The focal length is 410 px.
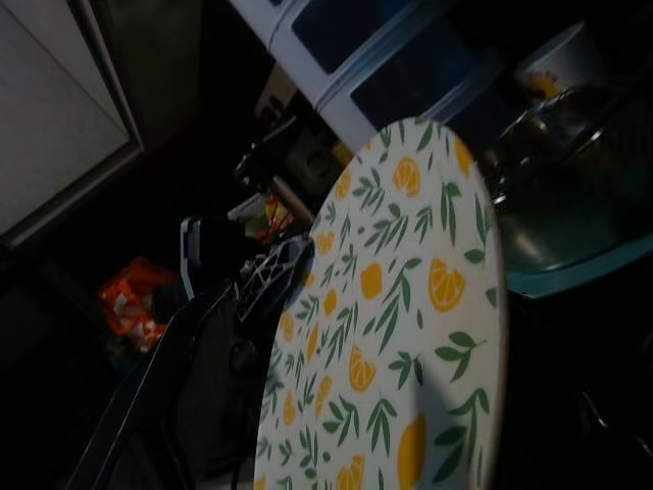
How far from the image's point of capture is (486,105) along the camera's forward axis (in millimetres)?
506

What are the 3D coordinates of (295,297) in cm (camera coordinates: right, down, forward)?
(-1.8, 3.5, 24.3)

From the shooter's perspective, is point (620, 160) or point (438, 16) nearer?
point (620, 160)

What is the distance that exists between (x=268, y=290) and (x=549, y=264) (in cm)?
19.5

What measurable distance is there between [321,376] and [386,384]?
6.0cm

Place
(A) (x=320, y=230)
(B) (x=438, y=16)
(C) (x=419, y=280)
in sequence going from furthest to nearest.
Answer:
(B) (x=438, y=16) > (A) (x=320, y=230) > (C) (x=419, y=280)

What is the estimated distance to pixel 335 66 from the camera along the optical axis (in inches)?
20.07

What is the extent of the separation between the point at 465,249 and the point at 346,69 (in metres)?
0.449

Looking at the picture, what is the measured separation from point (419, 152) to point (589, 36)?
17.99 inches

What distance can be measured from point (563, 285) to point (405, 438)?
0.679 feet

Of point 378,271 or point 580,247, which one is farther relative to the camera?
point 580,247

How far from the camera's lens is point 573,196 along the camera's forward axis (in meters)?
0.260

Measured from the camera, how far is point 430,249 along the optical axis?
0.398ft

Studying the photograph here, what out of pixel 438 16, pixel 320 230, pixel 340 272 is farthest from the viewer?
pixel 438 16

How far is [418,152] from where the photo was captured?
0.144 metres

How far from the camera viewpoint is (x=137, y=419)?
64 millimetres

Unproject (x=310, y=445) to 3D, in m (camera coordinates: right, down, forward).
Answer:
(-0.007, 0.093, 0.183)

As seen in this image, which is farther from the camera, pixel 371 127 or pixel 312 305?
pixel 371 127

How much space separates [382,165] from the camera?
170 millimetres

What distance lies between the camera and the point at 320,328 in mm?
204

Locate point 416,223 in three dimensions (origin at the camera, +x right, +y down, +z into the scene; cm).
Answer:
(2.9, -0.5, 13.3)

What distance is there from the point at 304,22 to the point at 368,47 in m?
0.083

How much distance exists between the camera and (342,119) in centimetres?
54.4
